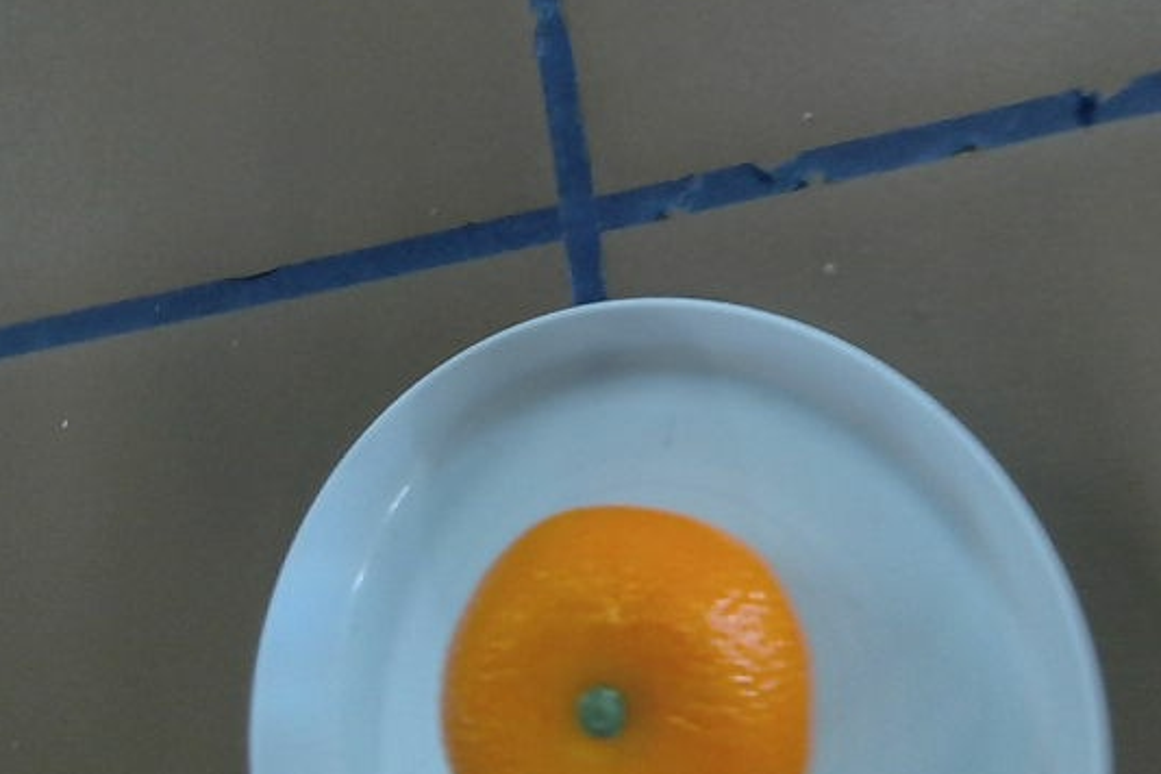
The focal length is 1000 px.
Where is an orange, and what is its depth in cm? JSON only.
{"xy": [629, 664], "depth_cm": 19.8}
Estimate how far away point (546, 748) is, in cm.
19.8
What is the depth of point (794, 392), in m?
0.23
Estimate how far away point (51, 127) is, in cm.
31.3
